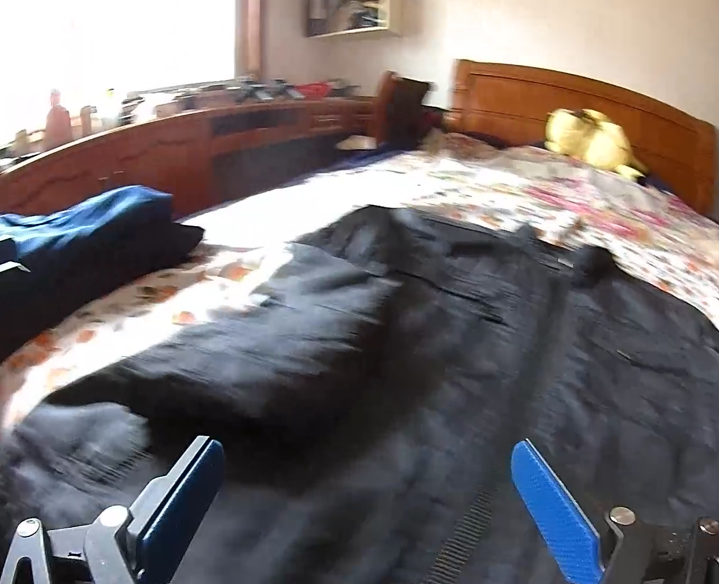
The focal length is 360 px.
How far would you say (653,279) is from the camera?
1.458ft

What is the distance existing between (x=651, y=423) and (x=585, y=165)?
4.409 feet

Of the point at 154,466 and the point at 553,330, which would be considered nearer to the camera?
the point at 154,466

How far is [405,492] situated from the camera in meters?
0.151

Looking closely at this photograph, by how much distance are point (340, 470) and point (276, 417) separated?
0.044 meters

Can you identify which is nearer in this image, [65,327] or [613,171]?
[65,327]

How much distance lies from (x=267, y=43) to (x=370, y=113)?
696mm

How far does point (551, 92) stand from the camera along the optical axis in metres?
1.336

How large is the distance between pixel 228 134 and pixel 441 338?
1148 mm

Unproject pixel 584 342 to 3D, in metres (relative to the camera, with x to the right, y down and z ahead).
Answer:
(0.217, 0.042, 0.293)

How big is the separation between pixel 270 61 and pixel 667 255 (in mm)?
1893

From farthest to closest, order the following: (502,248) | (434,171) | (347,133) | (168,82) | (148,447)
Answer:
(347,133)
(168,82)
(434,171)
(502,248)
(148,447)

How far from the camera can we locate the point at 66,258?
0.299 m

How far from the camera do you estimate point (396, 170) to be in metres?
1.019

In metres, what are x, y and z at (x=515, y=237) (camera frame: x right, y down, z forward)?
(0.227, -0.086, 0.487)

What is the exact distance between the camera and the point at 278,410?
176mm

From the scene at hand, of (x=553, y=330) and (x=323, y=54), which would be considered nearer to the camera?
(x=553, y=330)

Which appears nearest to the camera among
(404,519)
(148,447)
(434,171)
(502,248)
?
(404,519)

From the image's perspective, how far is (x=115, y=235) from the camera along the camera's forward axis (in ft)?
1.144

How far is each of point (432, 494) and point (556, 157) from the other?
1.484 m

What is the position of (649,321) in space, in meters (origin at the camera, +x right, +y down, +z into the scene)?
(0.333, 0.021, 0.312)

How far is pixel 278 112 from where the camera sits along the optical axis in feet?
4.245

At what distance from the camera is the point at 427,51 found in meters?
1.609
